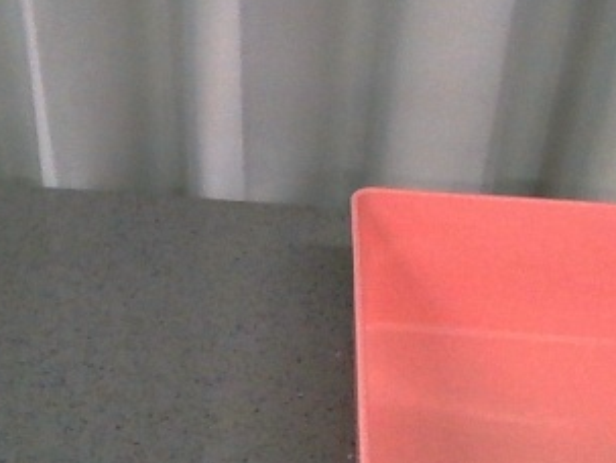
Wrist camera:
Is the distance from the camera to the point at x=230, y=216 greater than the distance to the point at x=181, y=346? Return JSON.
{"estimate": true}

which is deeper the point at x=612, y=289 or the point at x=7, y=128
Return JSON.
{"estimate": "point at x=7, y=128"}

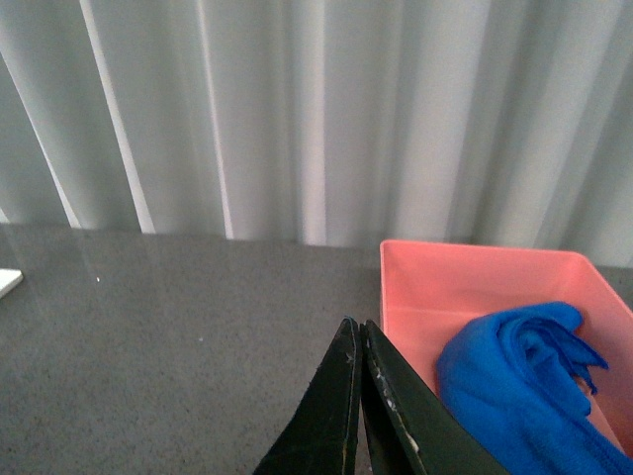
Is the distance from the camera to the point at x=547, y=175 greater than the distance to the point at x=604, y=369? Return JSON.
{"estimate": true}

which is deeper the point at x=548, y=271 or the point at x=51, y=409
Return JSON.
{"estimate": "point at x=548, y=271"}

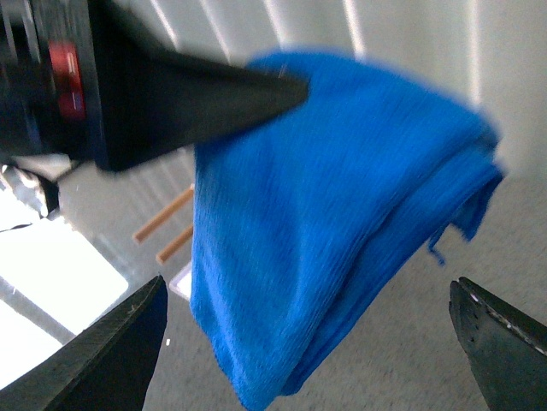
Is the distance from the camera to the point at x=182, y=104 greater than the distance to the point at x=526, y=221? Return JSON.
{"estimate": false}

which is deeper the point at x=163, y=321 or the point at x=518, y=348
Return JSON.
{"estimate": "point at x=163, y=321"}

